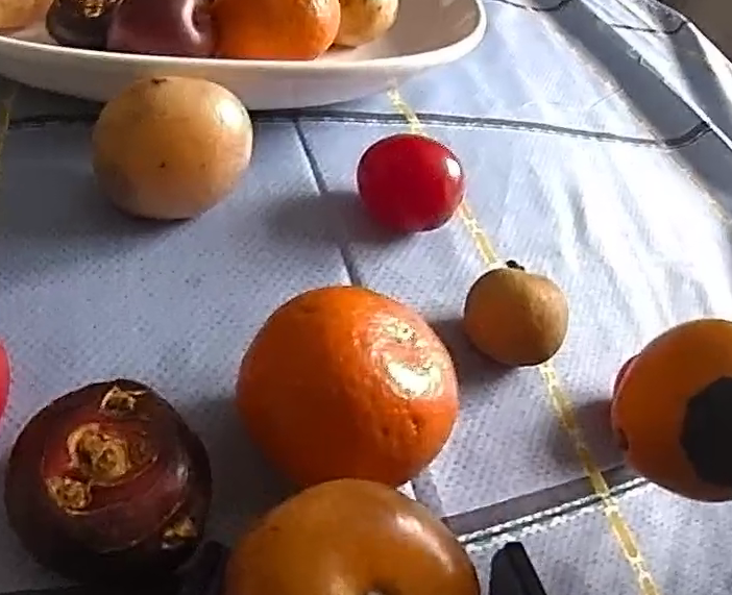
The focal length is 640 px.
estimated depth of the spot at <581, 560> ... 14.1 cm
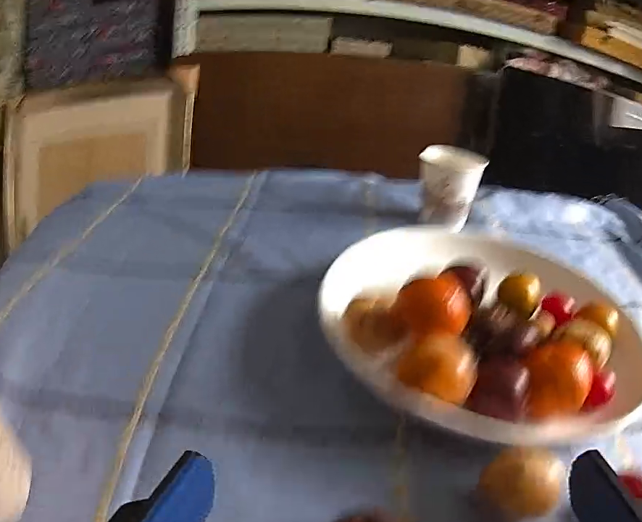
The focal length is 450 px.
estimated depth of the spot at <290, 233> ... 46.6 cm
